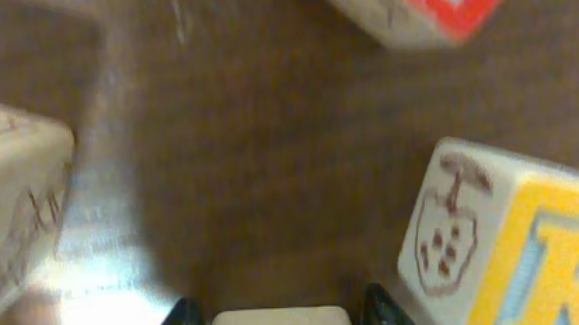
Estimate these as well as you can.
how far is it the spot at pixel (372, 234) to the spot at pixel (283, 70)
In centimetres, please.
Straight line: 3.9 cm.

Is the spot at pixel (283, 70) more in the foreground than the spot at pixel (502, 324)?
no

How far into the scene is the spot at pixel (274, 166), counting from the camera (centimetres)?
It's about 9.2 cm away.

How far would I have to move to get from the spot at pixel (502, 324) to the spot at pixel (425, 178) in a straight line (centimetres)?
Looks like 3.3 cm.

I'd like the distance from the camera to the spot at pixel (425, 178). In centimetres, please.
Its depth is about 9.3 cm.

